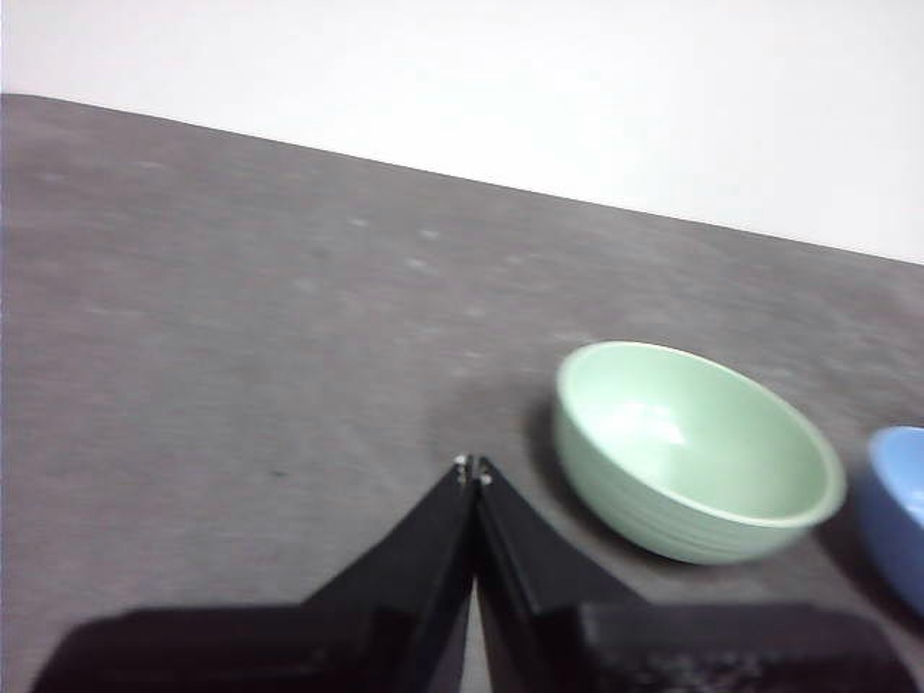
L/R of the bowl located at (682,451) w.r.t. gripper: right
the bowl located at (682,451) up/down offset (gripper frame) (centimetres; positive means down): 12
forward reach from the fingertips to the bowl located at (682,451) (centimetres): 22
